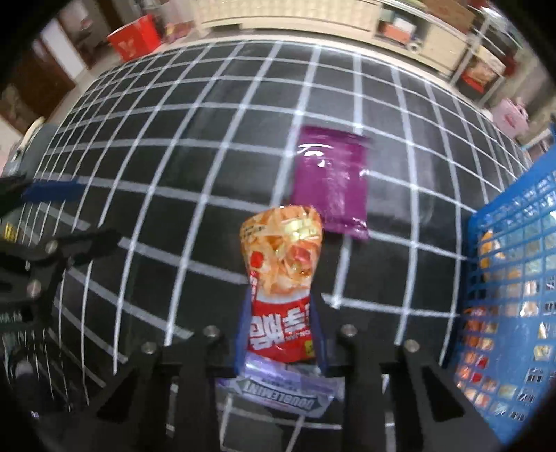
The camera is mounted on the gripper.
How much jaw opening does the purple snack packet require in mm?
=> 48 mm
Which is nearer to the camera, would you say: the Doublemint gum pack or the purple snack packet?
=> The Doublemint gum pack
